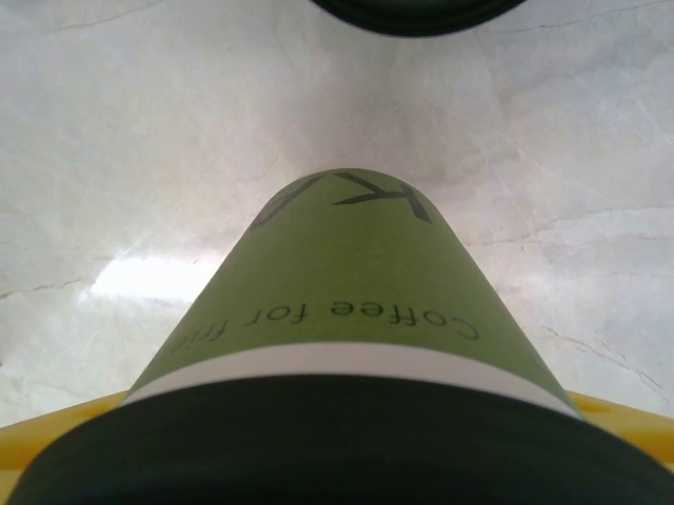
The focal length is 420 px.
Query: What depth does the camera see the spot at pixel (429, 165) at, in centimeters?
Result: 17.1 cm or so.
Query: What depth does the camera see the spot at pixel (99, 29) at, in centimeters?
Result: 15.3 cm or so.
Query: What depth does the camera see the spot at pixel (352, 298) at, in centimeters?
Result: 6.7 cm or so.
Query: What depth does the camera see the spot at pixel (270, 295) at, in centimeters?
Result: 7.1 cm or so.
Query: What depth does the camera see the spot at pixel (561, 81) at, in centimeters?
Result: 15.4 cm or so.
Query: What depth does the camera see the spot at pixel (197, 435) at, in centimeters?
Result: 4.7 cm or so.
